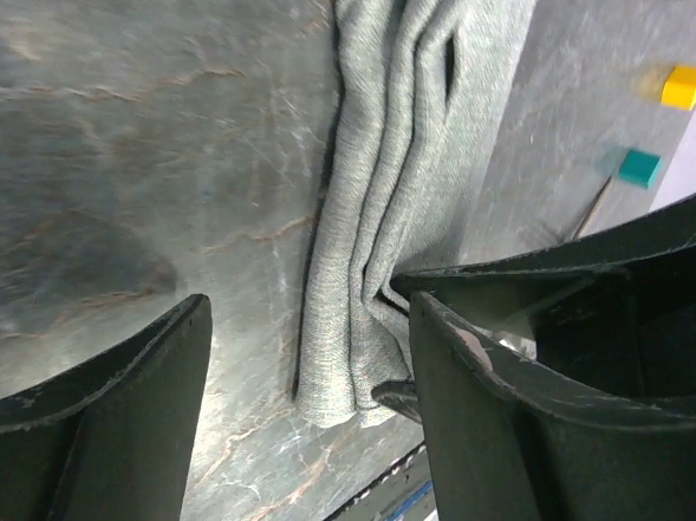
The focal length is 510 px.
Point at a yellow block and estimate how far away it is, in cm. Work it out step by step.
Position in the image: (687, 78)
Edges: (679, 107), (689, 67)
Size in the image = sqrt((689 - 679)^2 + (107 - 67)^2) = 41 px
Physical size ≈ 3.6 cm
Distance from the camera = focal length * physical size / size in the image = 510 * 3.6 / 41 = 44.8 cm
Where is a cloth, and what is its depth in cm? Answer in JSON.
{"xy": [433, 10], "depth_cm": 15.2}
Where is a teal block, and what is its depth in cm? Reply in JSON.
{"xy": [642, 163], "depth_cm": 45.4}
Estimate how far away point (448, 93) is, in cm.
17.3
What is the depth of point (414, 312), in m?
0.14
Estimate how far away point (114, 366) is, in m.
0.09
